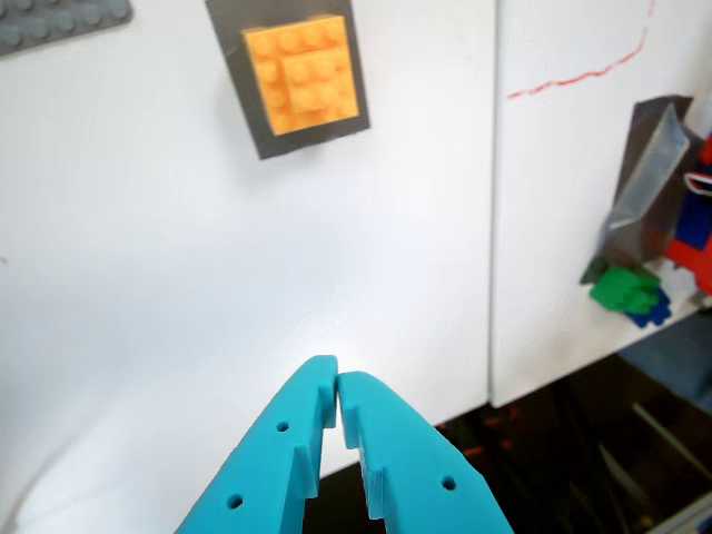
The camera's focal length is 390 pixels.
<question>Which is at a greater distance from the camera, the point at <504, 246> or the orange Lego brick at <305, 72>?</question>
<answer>point at <504, 246></answer>
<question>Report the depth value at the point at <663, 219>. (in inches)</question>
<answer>9.1</answer>
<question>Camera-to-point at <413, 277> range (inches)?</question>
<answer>8.4</answer>
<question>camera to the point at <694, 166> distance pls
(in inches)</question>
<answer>8.5</answer>
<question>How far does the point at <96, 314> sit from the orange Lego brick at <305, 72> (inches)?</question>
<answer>5.2</answer>
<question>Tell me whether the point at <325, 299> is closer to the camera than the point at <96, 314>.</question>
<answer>no</answer>
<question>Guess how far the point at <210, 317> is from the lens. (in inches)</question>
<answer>7.2</answer>
